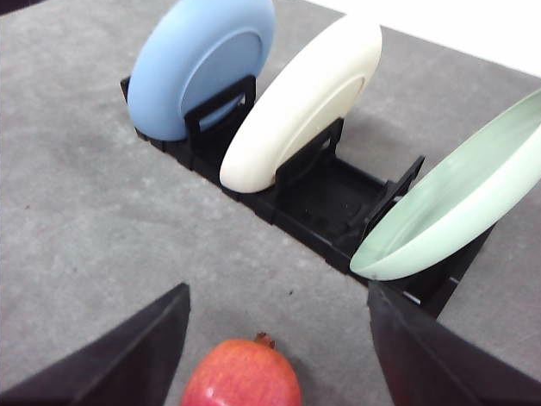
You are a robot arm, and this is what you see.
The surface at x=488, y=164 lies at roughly 33.2 centimetres from the camera.
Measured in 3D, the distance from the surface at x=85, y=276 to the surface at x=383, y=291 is 32.7 centimetres.
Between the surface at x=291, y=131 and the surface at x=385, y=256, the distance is 11.9 centimetres.
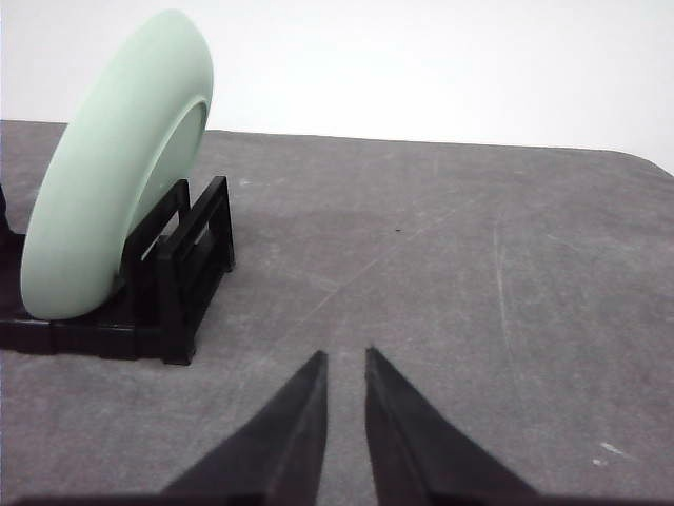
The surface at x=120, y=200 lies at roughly 22.8 centimetres from the camera.
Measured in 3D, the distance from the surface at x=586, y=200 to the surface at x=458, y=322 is 30.1 centimetres.
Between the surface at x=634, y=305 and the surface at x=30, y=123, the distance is 78.3 centimetres.
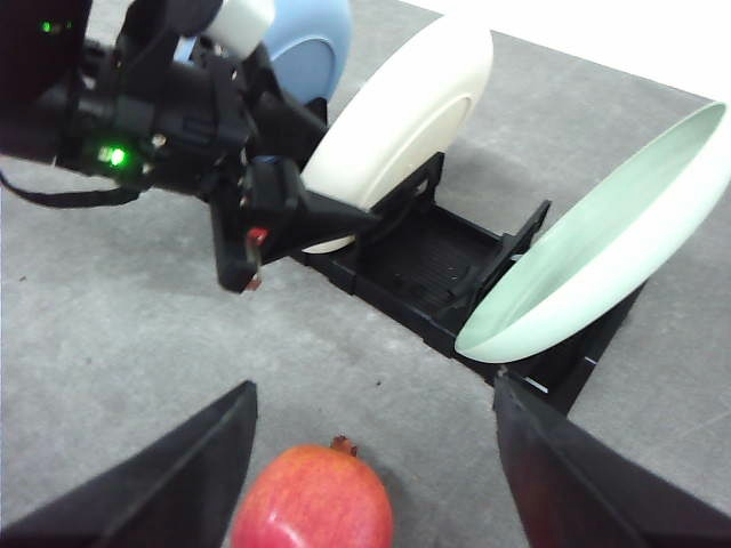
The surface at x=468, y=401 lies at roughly 34.8 centimetres from the camera.
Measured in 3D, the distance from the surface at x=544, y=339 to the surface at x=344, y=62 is 30.3 centimetres.
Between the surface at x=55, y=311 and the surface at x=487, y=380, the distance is 32.4 centimetres.
